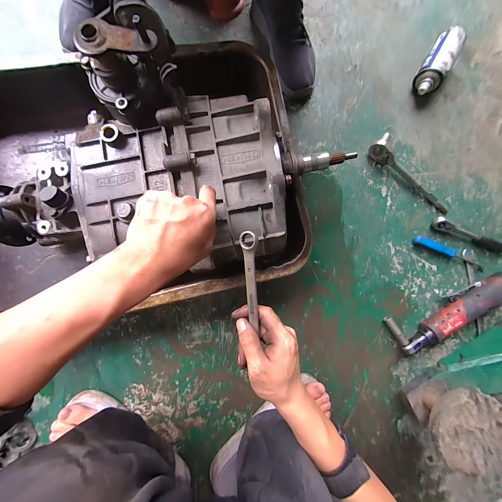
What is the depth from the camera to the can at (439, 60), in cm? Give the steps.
Opposite edges: (460, 26), (419, 95)
Physical span across the line of sight ≈ 19.6 cm
Span in pixels = √((460 − 419)² + (95 − 26)²) = 80 px
Focal length ≈ 220 px
Distance from the camera = focal length × physical span / span in pixels = 220 × 19.6 / 80 = 53.9 cm
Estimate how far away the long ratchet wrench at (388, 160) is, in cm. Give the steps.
Opposite edges: (384, 133), (445, 214)
Physical span across the line of sight ≈ 23.8 cm
Span in pixels = √((445 − 384)² + (214 − 133)²) = 101 px
Distance from the camera = focal length × physical span / span in pixels = 220 × 23.8 / 101 = 51.8 cm
